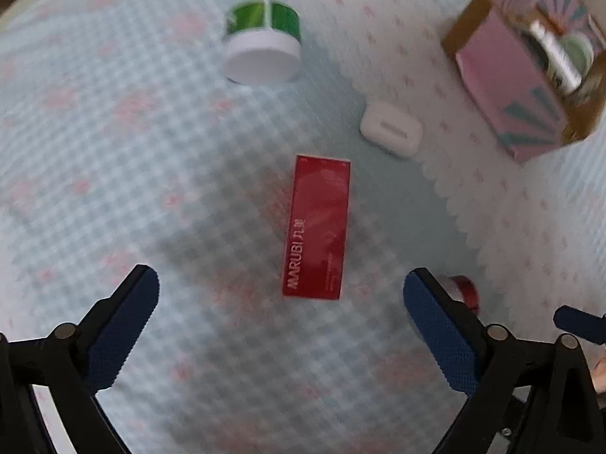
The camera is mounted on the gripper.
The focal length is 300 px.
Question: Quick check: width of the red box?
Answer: 4.0 cm

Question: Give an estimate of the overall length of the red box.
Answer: 9.9 cm

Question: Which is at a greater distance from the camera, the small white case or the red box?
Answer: the small white case

